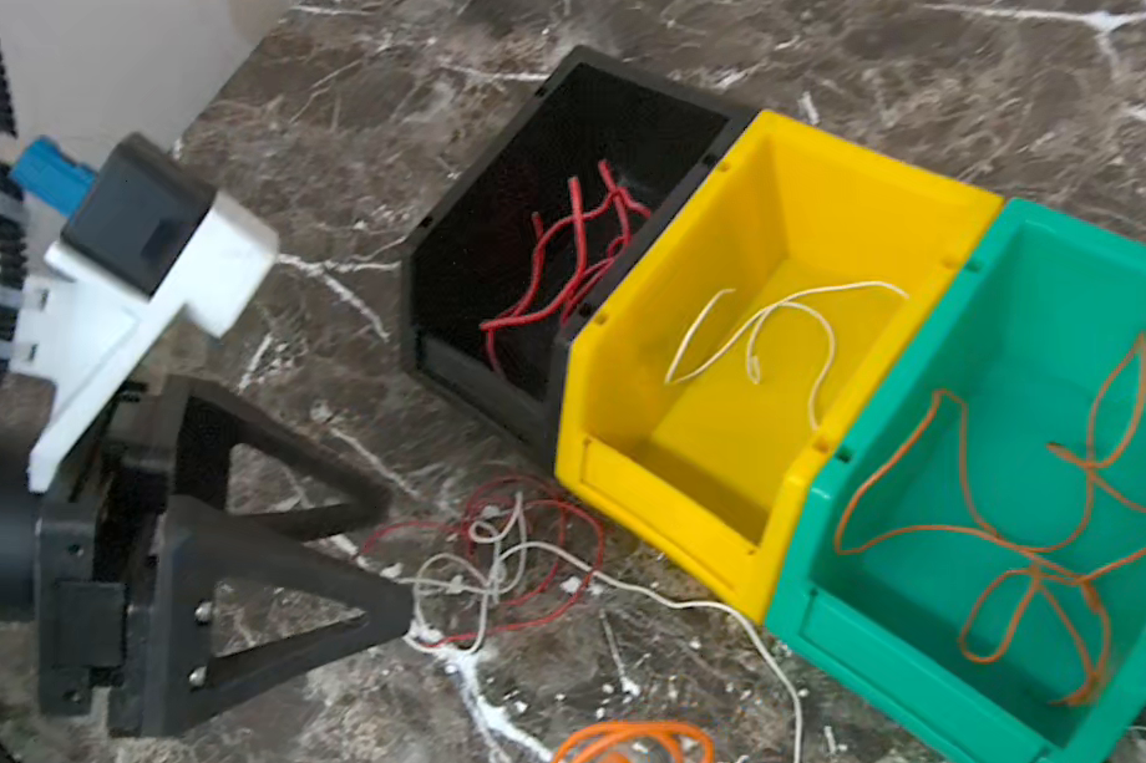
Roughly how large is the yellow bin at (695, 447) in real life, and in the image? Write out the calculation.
True span ≈ 18.2 cm
Opposite edges: (639, 534), (863, 147)
Span in the image = sqrt((863 - 639)^2 + (534 - 147)^2) = 447 px
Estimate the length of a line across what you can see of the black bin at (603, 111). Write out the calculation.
True span ≈ 18.0 cm
Opposite edges: (453, 400), (642, 72)
Span in the image = sqrt((642 - 453)^2 + (400 - 72)^2) = 379 px
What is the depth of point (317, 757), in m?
0.401
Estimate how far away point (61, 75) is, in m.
0.631
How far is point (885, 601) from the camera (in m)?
0.352
